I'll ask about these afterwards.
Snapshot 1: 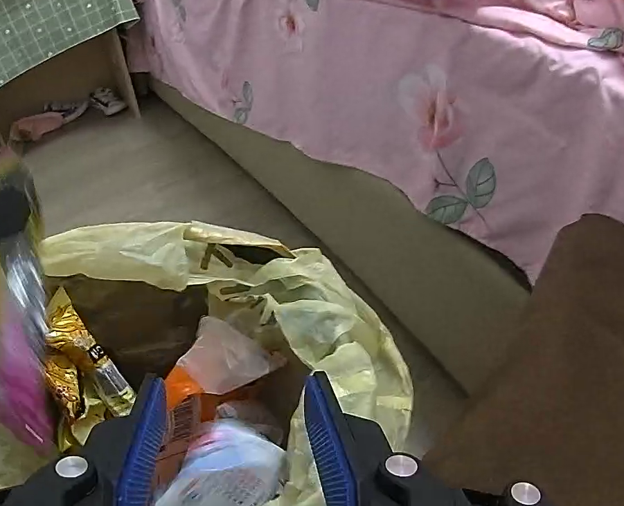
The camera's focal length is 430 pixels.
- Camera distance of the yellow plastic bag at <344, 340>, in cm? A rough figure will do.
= 20
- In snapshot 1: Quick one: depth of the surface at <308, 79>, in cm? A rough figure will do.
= 67
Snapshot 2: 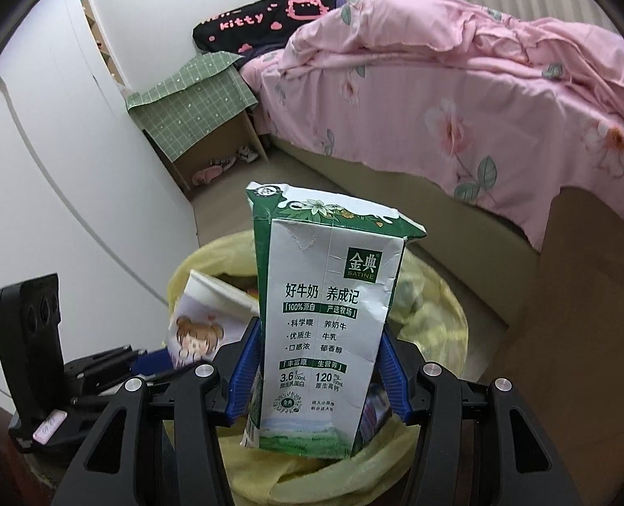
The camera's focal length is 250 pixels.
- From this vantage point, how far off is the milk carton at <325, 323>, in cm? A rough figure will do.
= 10
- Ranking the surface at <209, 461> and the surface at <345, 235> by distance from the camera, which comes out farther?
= surface at <345, 235>
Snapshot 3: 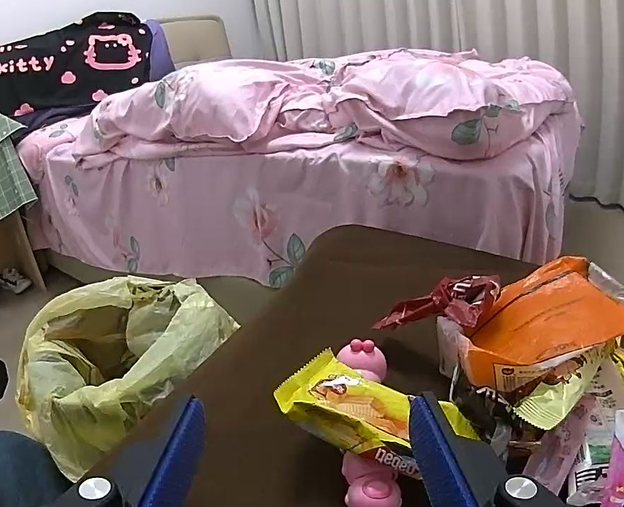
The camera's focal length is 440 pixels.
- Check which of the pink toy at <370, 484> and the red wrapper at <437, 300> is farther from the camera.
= red wrapper
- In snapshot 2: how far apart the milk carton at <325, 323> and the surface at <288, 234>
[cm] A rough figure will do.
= 4
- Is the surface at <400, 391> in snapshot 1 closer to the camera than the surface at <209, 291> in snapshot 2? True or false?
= False
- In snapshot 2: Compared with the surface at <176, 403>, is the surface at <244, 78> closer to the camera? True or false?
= False
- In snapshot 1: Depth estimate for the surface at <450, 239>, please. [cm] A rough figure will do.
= 56
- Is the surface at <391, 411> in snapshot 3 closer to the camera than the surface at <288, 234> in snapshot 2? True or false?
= False
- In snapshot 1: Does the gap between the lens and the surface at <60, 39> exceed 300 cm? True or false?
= False
